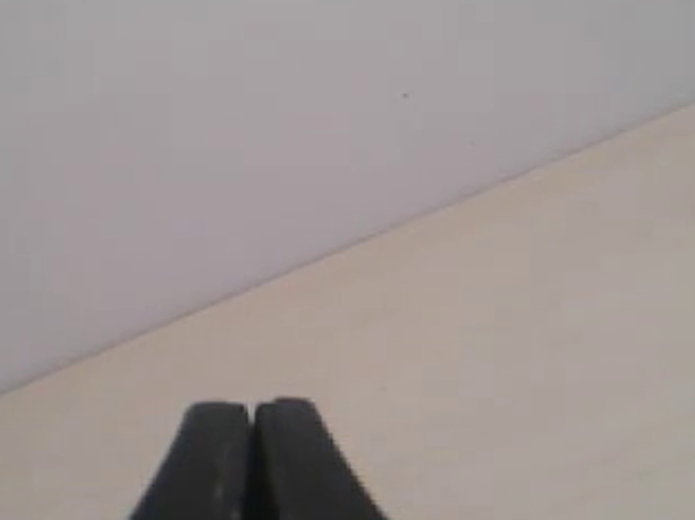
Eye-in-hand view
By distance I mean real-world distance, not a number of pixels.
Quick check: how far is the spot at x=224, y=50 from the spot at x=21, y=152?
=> 141 millimeters
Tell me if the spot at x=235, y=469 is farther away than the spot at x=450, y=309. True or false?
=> False
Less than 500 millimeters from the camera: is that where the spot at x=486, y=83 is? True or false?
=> False
